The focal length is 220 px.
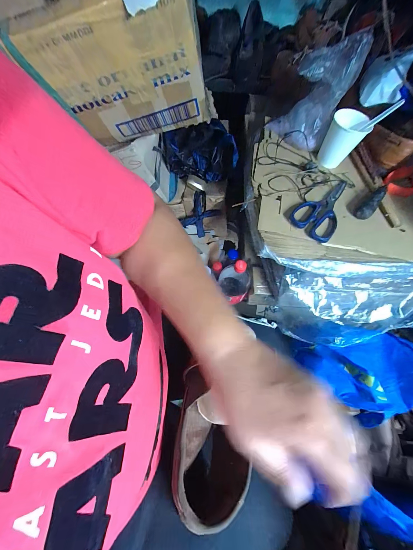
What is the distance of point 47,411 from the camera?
0.441ft

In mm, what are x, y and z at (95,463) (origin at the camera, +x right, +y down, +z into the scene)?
(-75, 126, 150)

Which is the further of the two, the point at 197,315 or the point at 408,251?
the point at 408,251

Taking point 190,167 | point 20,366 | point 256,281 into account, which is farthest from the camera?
point 256,281

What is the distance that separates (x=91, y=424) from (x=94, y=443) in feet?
0.042

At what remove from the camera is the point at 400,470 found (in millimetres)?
487

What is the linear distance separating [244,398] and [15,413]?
14.5 cm

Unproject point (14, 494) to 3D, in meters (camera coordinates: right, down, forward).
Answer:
(-0.101, 0.115, 0.118)

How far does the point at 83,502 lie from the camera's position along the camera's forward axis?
138 mm

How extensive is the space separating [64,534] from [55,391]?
0.250ft

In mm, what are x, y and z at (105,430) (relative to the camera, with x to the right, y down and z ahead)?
(-74, 113, 163)

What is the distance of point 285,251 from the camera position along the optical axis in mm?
435

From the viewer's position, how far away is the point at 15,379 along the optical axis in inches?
5.03

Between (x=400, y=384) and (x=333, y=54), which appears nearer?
(x=333, y=54)

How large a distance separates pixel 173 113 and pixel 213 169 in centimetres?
16.9

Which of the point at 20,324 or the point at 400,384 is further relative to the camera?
the point at 400,384

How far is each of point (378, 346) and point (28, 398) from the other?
0.630m

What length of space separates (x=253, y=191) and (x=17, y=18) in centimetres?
41.8

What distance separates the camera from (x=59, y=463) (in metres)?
0.134

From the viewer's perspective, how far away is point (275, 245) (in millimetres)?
430

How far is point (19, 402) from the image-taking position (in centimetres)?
12.8

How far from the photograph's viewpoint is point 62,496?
13.0 centimetres

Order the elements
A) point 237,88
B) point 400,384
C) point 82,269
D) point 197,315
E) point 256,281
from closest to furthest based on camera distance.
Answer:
point 82,269, point 197,315, point 400,384, point 256,281, point 237,88
